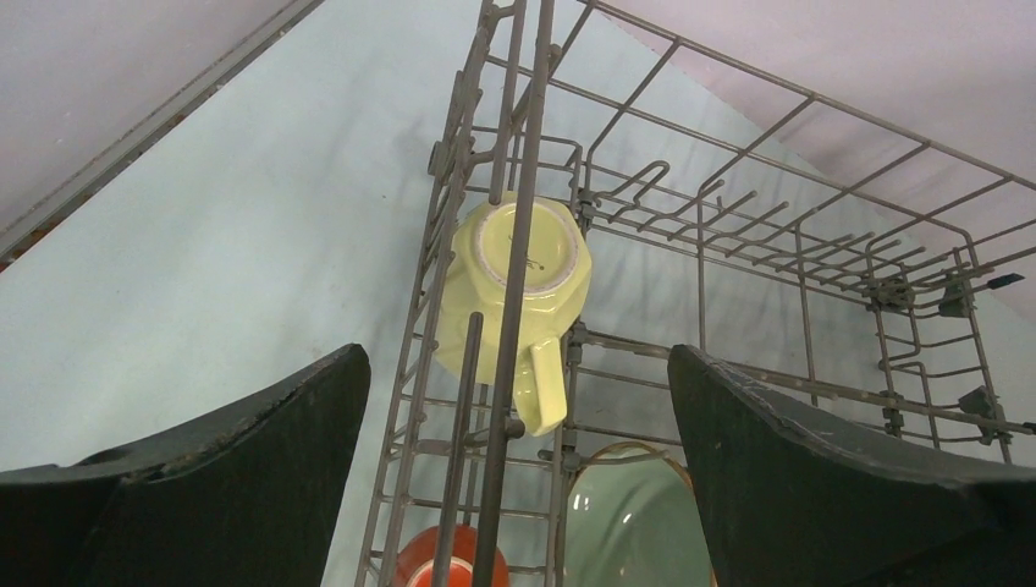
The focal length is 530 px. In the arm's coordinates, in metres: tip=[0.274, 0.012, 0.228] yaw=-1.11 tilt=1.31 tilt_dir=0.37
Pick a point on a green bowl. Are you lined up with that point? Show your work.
Green bowl: pixel (634, 537)
Going straight down, the gripper lands at: (512, 356)
Error right in the image ~ 0.128 m
Error up in the image ~ -0.052 m
Image right, in the arm's axes = (cos(yaw), sin(yaw)) = (cos(-1.11), sin(-1.11)) = (0.445, -0.896)
Image up, in the arm's axes = (-sin(yaw), cos(yaw)) = (0.896, 0.445)
Move = error right * image right + error up * image up = 0.128 * (0.445, -0.896) + (-0.052) * (0.896, 0.445) = (0.010, -0.138) m
Goal = tip + move = (0.274, 0.012) + (0.010, -0.138) = (0.284, -0.126) m
Distance to move = sqrt(0.010**2 + (-0.138)**2) = 0.138 m
Lined up (within 0.02 m)? 0.138 >= 0.02, so no
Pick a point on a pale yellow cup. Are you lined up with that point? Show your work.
Pale yellow cup: pixel (558, 256)
Going straight down, the gripper lands at: (512, 356)
Error right in the image ~ 0.039 m
Error up in the image ~ 0.065 m
Image right, in the arm's axes = (cos(yaw), sin(yaw)) = (cos(-1.11), sin(-1.11)) = (0.445, -0.896)
Image up, in the arm's axes = (-sin(yaw), cos(yaw)) = (0.896, 0.445)
Move = error right * image right + error up * image up = 0.039 * (0.445, -0.896) + 0.065 * (0.896, 0.445) = (0.076, -0.006) m
Goal = tip + move = (0.274, 0.012) + (0.076, -0.006) = (0.350, 0.006) m
Distance to move = sqrt(0.076**2 + (-0.006)**2) = 0.076 m
Lined up (within 0.02 m)? 0.076 >= 0.02, so no
